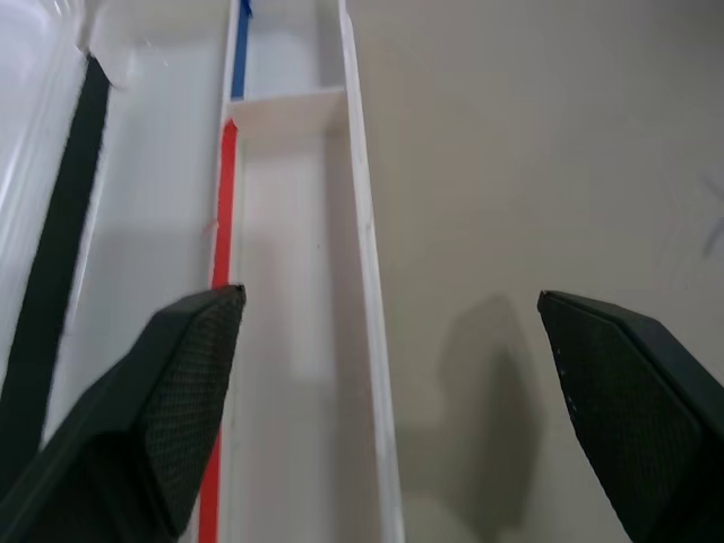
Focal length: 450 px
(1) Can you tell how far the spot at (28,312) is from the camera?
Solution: I'd estimate 11.5 centimeters.
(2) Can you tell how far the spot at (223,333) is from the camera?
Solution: I'd estimate 8.6 centimeters.
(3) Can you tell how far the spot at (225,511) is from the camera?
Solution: I'd estimate 9.8 centimeters.
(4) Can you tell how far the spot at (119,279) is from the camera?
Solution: I'd estimate 12.3 centimeters.
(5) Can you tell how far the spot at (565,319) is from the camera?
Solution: I'd estimate 9.0 centimeters.
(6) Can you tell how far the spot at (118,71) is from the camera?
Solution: I'd estimate 15.5 centimeters.
